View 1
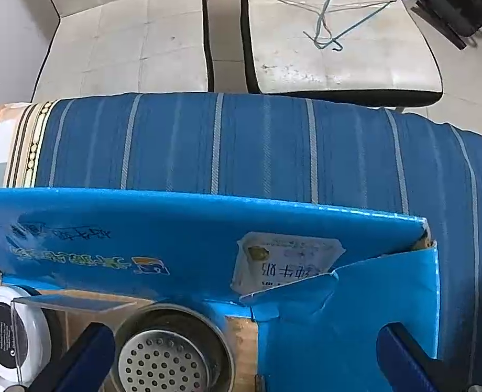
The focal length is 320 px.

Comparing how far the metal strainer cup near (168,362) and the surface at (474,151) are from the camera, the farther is the surface at (474,151).
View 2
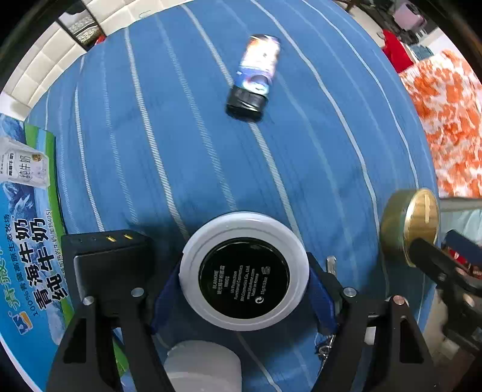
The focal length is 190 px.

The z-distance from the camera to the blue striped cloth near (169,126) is 110 millimetres.
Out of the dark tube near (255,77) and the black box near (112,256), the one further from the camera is the dark tube.
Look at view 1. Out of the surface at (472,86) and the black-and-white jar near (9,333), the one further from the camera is the surface at (472,86).
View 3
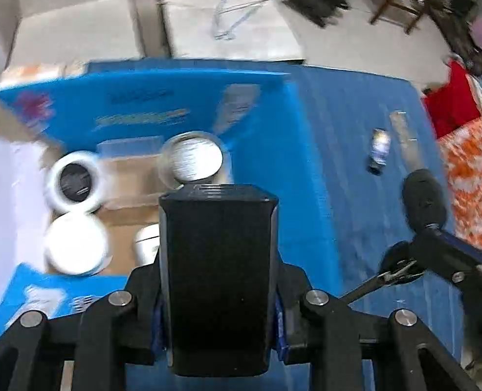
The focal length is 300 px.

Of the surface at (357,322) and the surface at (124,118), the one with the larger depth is the surface at (124,118).
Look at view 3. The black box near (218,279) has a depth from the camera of 74 millimetres.
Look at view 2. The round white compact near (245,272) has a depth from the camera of 90 millimetres.
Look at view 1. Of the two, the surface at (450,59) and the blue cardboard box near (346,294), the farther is the surface at (450,59).
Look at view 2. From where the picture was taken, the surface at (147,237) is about 107 millimetres away.
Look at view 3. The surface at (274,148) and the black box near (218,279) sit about 266 millimetres from each other.
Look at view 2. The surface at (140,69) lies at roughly 106 millimetres from the camera.
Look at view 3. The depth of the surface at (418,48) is 1789 millimetres.
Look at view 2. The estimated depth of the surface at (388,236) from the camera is 109 millimetres.
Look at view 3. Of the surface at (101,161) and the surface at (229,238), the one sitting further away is the surface at (101,161).
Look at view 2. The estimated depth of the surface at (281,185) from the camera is 114 millimetres.
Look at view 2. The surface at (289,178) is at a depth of 114 millimetres.
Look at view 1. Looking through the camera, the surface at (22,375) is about 165 millimetres away.
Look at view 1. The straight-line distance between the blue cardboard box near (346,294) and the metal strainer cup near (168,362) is 91 millimetres.
